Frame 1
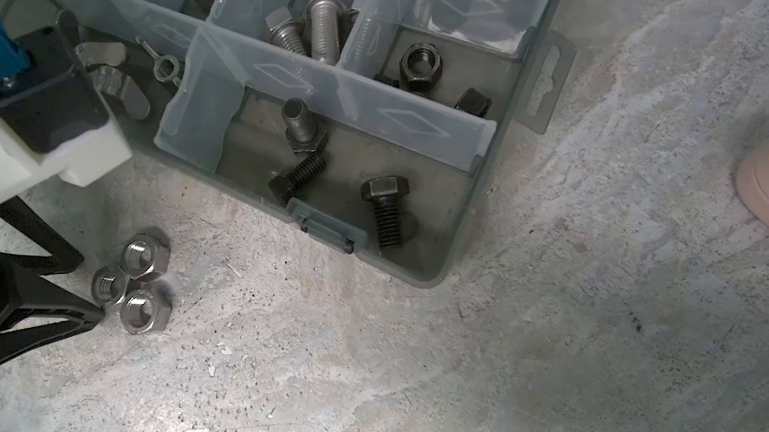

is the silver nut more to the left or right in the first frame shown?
left
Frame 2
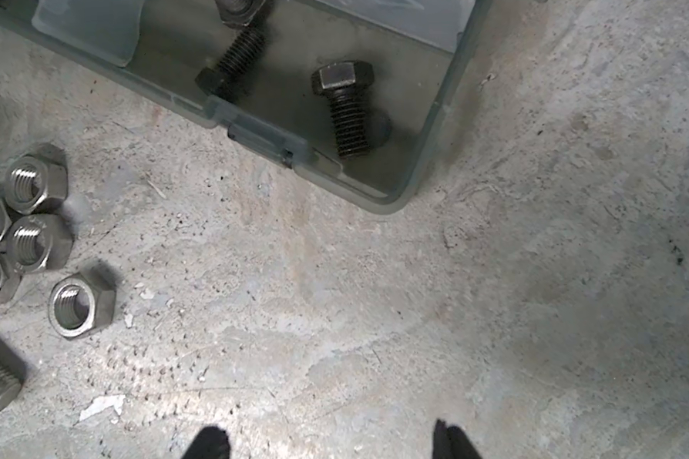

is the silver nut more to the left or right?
left
